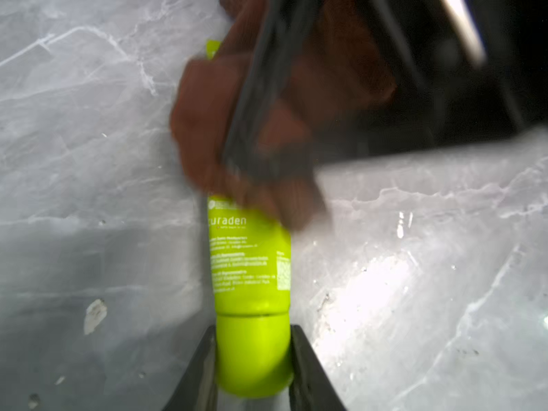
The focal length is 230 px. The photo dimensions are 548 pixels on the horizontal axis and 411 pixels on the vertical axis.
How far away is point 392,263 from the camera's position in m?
0.116

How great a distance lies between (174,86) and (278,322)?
12.1cm

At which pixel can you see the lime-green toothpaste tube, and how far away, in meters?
[248, 263], 0.089 meters

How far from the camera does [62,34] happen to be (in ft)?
0.395

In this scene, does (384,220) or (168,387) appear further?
(384,220)

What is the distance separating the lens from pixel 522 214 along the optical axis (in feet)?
0.426

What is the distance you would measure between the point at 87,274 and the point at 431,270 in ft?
0.532

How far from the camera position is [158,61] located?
0.123 metres

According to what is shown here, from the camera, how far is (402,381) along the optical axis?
0.105 m

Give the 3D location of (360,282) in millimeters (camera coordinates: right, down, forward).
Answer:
(40, 34, 112)

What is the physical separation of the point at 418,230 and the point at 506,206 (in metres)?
0.052

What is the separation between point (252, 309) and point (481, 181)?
0.136 m

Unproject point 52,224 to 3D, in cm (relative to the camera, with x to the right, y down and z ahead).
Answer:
(-10.4, 0.8, 10.0)

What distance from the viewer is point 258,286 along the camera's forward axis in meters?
0.088

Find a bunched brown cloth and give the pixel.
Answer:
[203,117]

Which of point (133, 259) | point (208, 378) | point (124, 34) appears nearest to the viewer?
point (208, 378)

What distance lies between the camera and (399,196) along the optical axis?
12.3cm

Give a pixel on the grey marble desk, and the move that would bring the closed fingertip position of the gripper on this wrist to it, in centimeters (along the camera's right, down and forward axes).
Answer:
(47, 178), offset (-10.4, -6.3, 0.9)

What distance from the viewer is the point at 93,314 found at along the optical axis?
0.312 ft

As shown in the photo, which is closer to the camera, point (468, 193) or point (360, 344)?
point (360, 344)
